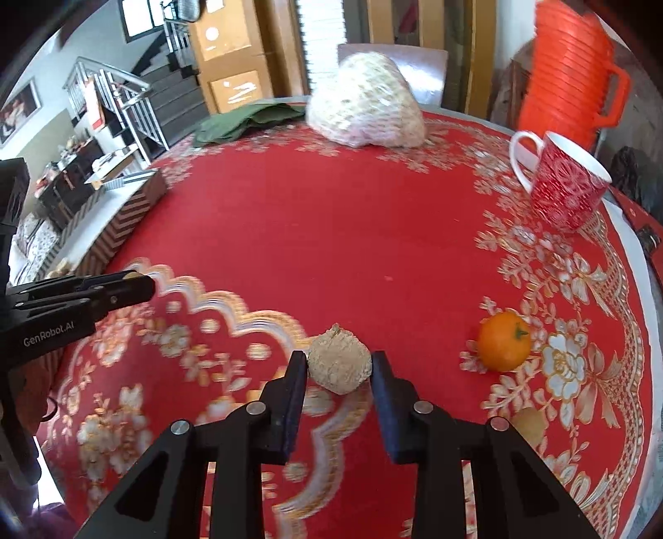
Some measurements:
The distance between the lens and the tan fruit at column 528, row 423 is 3.7 inches.
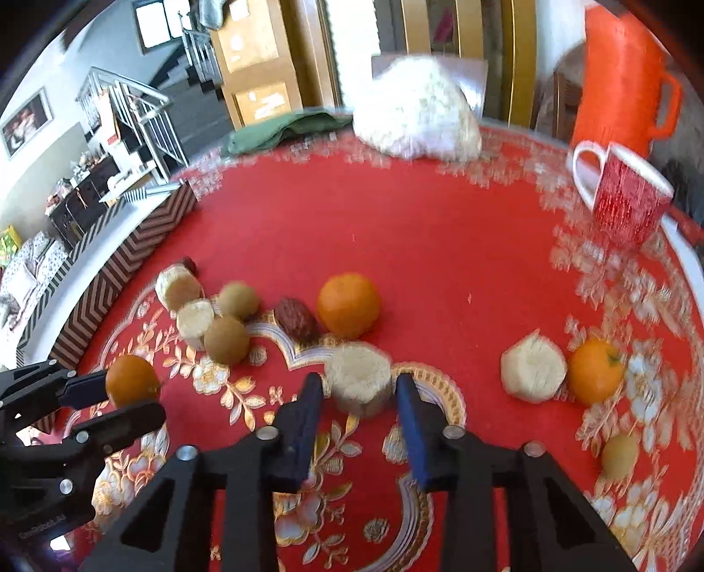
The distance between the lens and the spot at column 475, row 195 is 8.5 inches.
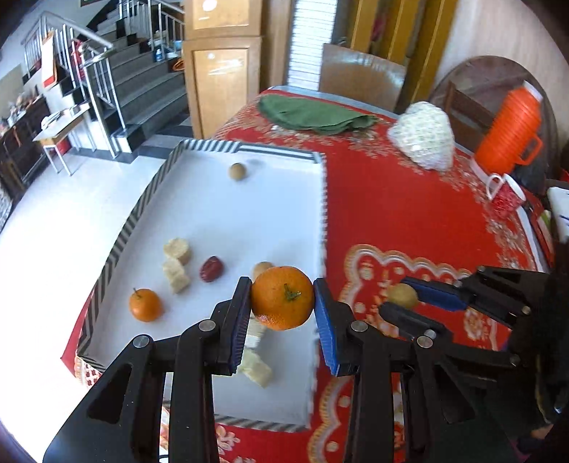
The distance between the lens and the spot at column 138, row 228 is 9.1 inches.
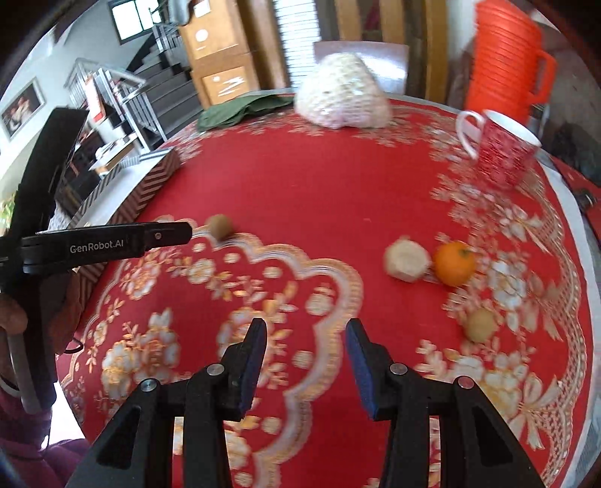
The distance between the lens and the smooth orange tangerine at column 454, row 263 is 5.6 inches.
